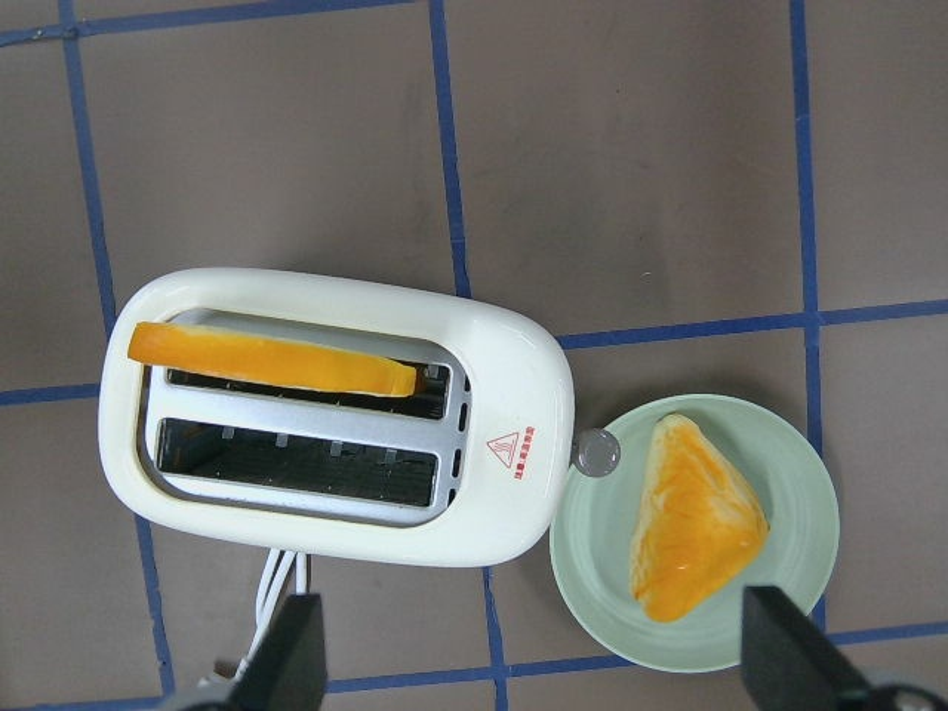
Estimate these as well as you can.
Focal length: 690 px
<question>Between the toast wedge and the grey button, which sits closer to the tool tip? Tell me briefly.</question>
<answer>Go with the grey button.</answer>
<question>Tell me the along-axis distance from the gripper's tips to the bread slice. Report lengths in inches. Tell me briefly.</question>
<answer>Roughly 3.3 in.</answer>
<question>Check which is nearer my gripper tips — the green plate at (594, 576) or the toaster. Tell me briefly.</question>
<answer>The nearer one: the toaster.</answer>
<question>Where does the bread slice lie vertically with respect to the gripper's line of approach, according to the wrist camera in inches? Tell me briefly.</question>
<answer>Approximately 1.9 in up.</answer>
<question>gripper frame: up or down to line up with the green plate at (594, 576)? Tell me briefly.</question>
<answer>Move the gripper down.</answer>
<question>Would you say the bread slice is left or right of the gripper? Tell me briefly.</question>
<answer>Left, I think.</answer>
